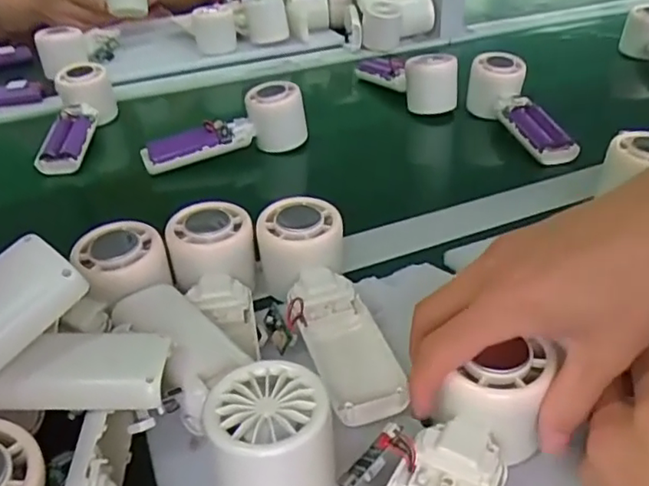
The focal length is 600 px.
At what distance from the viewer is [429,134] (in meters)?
0.67

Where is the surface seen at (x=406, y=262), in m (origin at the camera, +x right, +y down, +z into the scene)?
(0.059, 0.014, 0.436)

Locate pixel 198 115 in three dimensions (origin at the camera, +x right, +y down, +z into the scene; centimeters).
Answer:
(-18.8, -19.0, 90.1)

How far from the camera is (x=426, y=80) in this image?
0.65 m

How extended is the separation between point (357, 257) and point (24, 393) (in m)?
0.25

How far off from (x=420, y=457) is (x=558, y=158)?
38.5 centimetres

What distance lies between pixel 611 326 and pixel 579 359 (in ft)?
0.07

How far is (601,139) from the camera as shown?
843 mm

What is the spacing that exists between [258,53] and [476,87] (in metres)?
0.34

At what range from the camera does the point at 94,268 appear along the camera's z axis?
14.28 inches

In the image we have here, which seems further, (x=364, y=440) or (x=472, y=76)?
(x=472, y=76)

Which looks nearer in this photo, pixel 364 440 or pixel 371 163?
pixel 364 440

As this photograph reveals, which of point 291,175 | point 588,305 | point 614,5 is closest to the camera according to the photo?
point 588,305

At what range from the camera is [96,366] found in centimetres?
28.0

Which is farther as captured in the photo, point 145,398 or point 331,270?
point 331,270

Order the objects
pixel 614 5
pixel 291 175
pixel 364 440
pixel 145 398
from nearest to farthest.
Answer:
pixel 145 398 → pixel 364 440 → pixel 291 175 → pixel 614 5

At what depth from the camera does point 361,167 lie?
64.2 centimetres

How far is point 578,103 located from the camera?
0.81 metres

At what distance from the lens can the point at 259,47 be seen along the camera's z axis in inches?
33.86

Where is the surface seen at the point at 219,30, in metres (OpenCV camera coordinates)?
(-0.145, -0.294, 0.834)

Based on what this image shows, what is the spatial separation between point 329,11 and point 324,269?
633 millimetres

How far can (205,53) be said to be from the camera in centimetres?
84.7

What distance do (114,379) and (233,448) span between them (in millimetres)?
72
